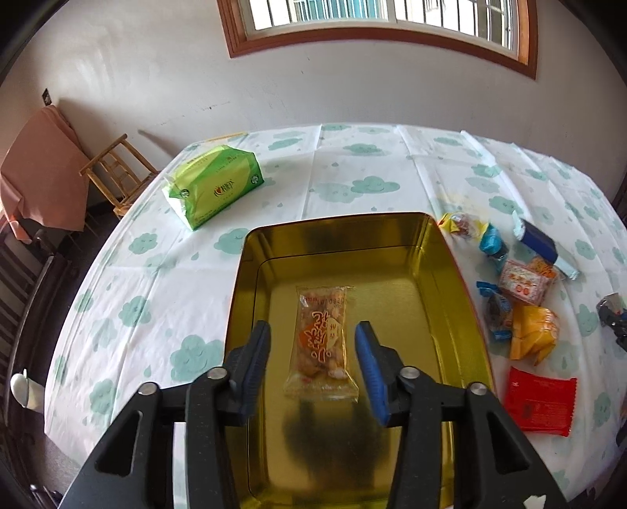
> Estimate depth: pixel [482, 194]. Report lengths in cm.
28.8
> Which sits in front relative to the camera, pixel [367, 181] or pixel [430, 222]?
pixel [430, 222]
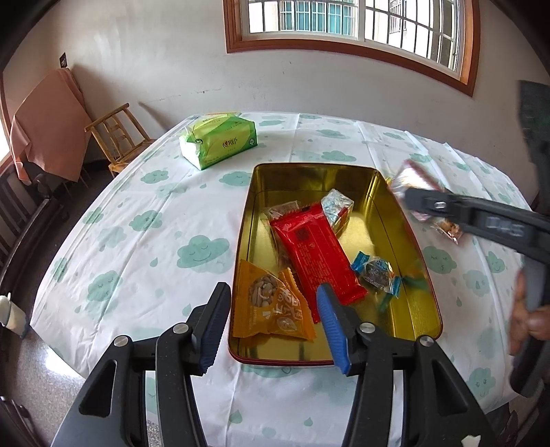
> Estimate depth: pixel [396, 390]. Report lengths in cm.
12.8
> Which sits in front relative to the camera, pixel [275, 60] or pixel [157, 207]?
pixel [157, 207]
